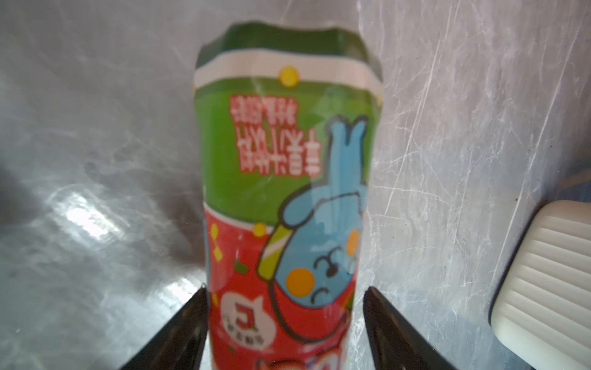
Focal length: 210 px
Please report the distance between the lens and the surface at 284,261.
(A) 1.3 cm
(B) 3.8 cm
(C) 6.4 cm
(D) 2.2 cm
(C)
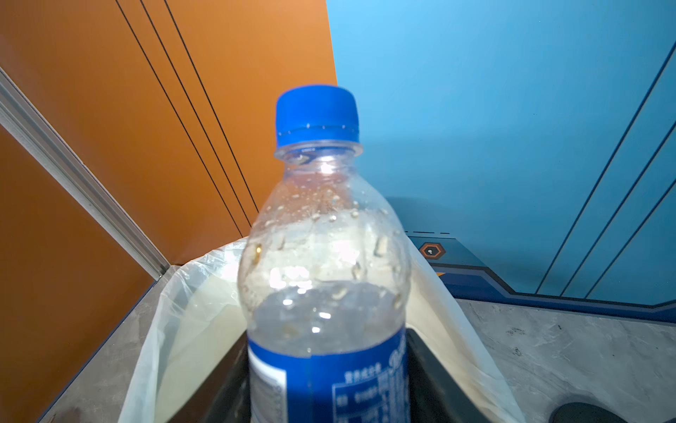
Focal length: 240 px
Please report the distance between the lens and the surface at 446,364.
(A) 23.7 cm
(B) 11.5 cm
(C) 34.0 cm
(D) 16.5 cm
(D)
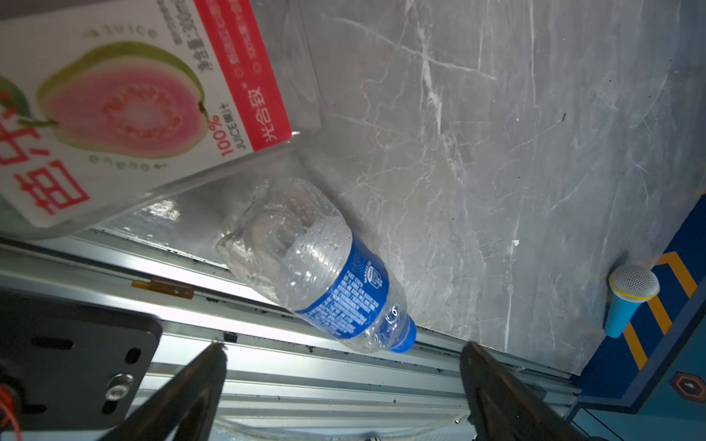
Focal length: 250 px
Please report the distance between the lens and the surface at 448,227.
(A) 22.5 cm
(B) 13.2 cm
(A)
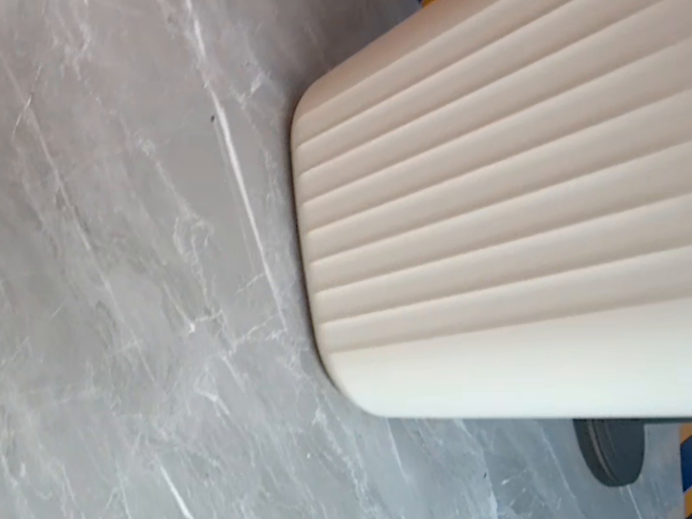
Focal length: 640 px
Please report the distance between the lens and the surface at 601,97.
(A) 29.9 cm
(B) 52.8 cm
(A)
